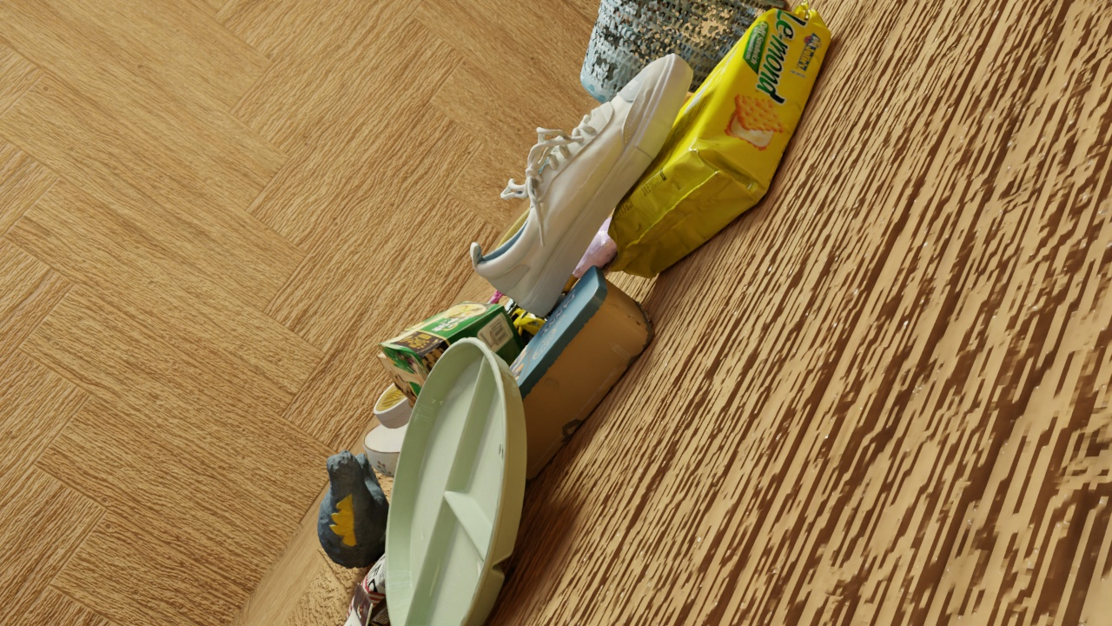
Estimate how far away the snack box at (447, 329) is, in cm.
74.5
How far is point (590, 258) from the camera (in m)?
0.930
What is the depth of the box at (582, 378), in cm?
63.4
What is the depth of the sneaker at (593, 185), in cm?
65.9
